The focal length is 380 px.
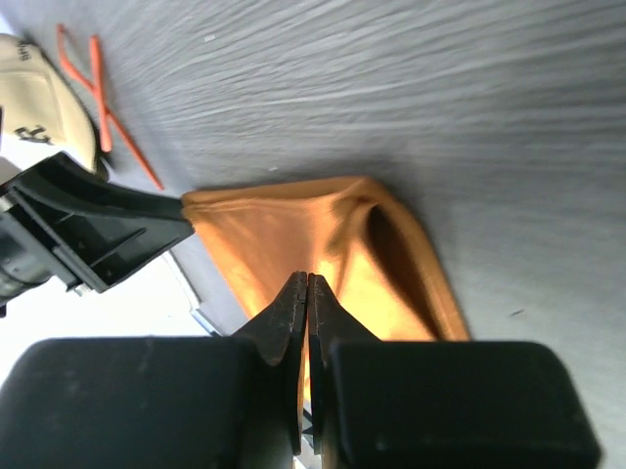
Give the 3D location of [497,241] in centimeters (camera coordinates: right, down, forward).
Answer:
(5.4, 0.2, 11.2)

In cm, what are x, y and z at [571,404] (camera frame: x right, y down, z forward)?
(2.2, 1.4, 3.2)

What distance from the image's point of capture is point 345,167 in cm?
14.7

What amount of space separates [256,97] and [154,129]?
0.607ft

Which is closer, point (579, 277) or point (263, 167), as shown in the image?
point (579, 277)

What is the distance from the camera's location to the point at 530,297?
11.4 cm

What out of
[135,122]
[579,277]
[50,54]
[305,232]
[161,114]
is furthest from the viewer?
[50,54]

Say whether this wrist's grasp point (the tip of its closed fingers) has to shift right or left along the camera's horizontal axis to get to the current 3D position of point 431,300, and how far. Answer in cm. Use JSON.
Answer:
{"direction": "right", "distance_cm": 4.6}

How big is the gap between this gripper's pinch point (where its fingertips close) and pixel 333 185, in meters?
0.04

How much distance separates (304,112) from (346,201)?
1.52 inches

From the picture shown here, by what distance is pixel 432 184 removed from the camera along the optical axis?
11.8 cm

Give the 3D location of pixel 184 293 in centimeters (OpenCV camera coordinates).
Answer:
(-23.1, 10.6, 67.8)

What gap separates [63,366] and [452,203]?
108 millimetres

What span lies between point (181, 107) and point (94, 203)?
12.3 centimetres

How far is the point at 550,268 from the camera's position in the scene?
0.338 feet

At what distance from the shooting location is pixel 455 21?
86 mm

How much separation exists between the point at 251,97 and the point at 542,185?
12.4 centimetres

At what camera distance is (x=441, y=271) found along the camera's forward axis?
0.452 ft

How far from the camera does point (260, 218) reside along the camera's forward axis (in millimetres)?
223

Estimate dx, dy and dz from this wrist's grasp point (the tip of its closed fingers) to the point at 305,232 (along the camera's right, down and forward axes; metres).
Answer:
(-0.001, -0.019, 0.034)

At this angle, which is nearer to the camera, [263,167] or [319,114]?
[319,114]

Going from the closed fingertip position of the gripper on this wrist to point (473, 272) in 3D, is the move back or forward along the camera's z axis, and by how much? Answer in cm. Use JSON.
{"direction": "back", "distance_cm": 2.3}

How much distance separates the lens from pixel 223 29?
157 mm

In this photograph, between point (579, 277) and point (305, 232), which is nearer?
point (579, 277)

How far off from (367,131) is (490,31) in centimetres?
5.1

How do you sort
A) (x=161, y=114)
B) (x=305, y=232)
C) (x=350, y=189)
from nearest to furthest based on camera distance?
(x=350, y=189) → (x=305, y=232) → (x=161, y=114)

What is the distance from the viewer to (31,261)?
0.28 meters
